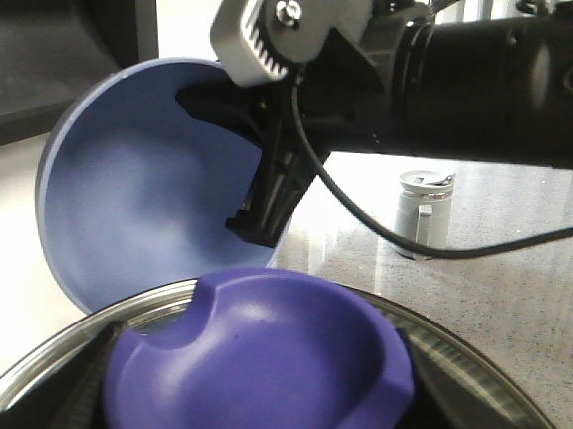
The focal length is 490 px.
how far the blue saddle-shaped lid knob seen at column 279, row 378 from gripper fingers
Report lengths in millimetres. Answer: 20
